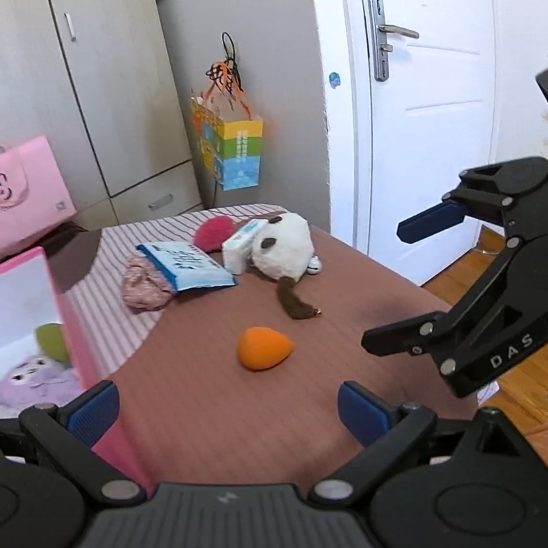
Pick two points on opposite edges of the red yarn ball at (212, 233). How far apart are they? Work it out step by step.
True size: about 6.1 cm
Edges: (201, 249), (227, 215)
Size in the image = sqrt((227 - 201)^2 + (249 - 215)^2) = 43 px
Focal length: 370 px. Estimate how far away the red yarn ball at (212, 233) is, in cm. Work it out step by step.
Distance = focal length * true size / size in the image = 370 * 6.1 / 43 = 52.5 cm
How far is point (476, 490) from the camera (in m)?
0.050
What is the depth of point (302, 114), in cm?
74.8
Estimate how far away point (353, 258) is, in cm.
46.4
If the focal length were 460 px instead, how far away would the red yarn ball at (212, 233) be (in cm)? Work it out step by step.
Distance = focal length * true size / size in the image = 460 * 6.1 / 43 = 65.3 cm
